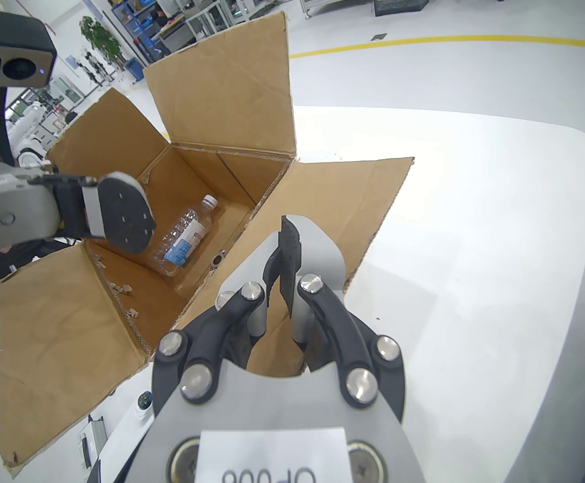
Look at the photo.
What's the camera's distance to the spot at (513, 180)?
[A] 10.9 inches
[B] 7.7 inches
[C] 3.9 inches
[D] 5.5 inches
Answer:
[A] 10.9 inches
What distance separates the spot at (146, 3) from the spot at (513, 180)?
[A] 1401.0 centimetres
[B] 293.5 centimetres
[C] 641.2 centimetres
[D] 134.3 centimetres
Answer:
[C] 641.2 centimetres
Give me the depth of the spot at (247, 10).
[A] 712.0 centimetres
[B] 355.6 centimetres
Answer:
[B] 355.6 centimetres
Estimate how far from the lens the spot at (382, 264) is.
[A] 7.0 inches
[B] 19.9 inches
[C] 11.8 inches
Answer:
[C] 11.8 inches
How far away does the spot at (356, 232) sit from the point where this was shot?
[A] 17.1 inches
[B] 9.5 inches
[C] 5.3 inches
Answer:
[C] 5.3 inches
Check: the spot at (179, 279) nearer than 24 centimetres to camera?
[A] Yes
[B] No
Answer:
[B] No
